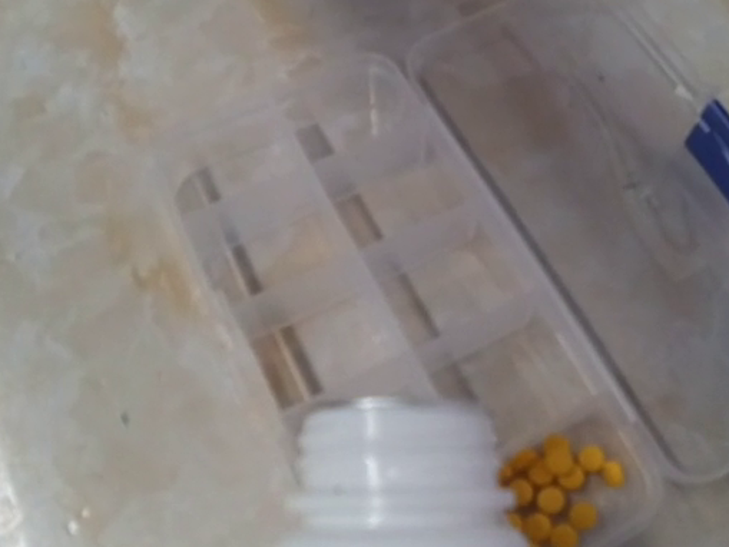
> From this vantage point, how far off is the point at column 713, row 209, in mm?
From the viewpoint of this photo, the point at column 713, row 209 is 181 millimeters away.
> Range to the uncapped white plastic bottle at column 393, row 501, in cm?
Seen from the camera, the uncapped white plastic bottle at column 393, row 501 lies at a depth of 8.0 centimeters.
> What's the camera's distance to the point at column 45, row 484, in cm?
Seen from the camera, the point at column 45, row 484 lies at a depth of 15.2 centimeters.
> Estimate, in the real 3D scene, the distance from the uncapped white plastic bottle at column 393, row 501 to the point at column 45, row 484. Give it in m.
distance from the uncapped white plastic bottle at column 393, row 501 to the point at column 45, row 484 is roughly 0.105 meters
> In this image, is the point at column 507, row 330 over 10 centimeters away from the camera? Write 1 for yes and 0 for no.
1
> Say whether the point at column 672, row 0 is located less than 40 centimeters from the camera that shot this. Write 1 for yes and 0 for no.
1
